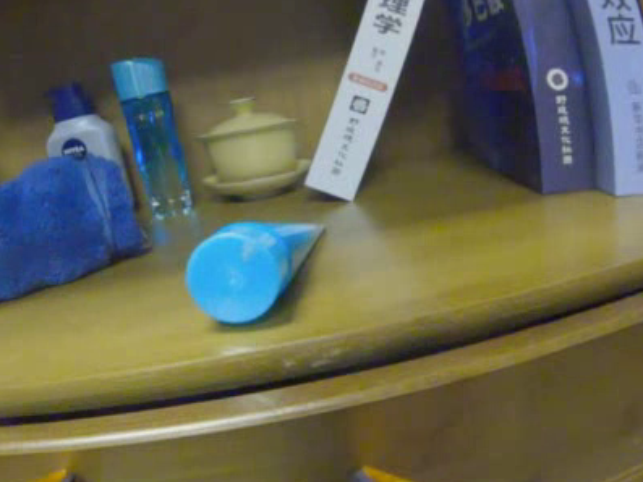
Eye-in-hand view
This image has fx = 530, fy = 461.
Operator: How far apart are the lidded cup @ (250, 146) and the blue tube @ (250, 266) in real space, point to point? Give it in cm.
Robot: 23.3 cm
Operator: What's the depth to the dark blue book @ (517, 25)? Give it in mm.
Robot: 266 mm
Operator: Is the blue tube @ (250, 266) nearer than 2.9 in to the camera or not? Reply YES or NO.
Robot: NO
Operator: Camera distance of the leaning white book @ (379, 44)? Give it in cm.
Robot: 31.5 cm
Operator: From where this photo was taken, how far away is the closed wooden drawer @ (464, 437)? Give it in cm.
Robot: 14.4 cm
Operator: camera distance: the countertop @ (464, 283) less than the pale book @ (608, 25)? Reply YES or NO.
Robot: YES
